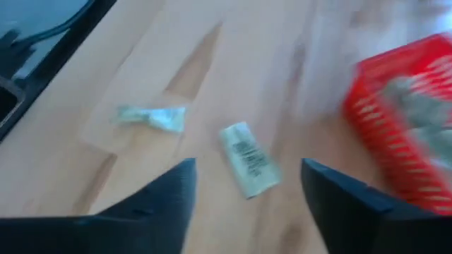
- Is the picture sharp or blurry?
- The picture is blurry, with little fine detail visible.
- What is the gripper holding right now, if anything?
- Nothing, it's empty
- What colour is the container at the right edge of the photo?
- The container on the right is red.
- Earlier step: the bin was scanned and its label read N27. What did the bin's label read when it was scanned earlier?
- The bin's label read N27.
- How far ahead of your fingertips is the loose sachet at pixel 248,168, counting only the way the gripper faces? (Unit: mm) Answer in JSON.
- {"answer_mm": 78}
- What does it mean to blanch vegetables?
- Boil them briefly, then cool them quickly
